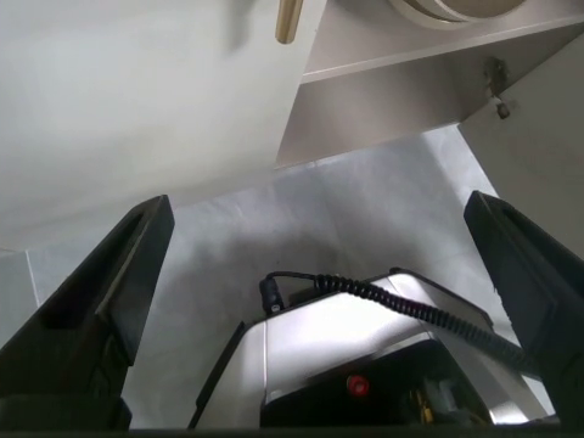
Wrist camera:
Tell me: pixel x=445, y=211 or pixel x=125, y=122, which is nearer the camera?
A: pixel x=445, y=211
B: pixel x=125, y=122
B
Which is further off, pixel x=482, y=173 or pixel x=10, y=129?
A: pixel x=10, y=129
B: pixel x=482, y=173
B
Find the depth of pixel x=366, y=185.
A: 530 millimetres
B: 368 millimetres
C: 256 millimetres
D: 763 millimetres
D
